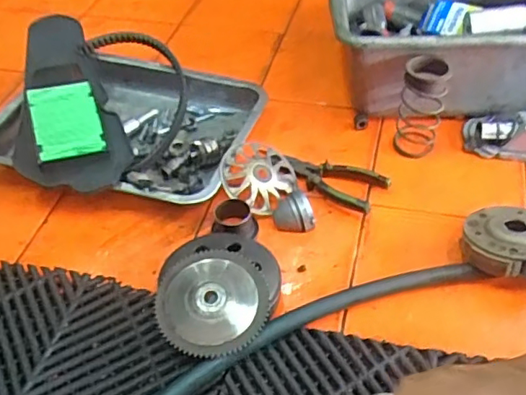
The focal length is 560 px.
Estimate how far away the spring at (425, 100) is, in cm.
74.8
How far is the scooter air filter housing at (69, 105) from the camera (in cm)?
78.0
